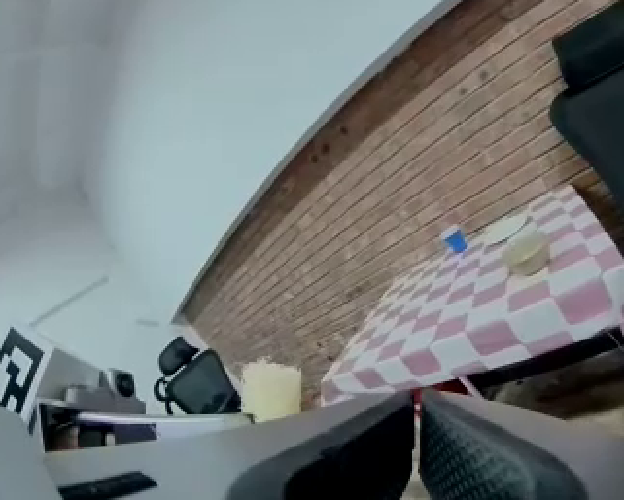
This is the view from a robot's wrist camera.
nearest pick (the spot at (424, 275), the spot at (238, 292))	The spot at (424, 275).
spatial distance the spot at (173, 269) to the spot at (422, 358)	210.6 cm.
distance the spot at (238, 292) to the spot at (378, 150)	144.8 cm.
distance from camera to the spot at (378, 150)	110.8 cm.
